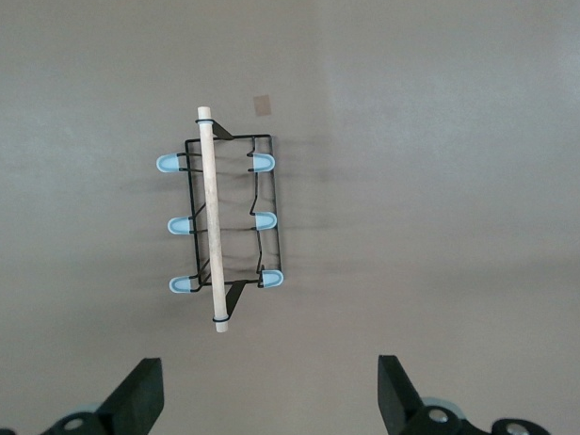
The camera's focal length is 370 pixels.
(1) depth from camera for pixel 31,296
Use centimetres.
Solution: The depth is 57.9cm.
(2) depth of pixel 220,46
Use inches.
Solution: About 21.2in.
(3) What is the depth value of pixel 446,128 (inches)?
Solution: About 21.8in.
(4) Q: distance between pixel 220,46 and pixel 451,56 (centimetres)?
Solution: The distance is about 34.2cm.
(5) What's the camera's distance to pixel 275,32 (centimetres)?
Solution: 53.7cm from the camera.
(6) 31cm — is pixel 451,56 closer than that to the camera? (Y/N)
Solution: N
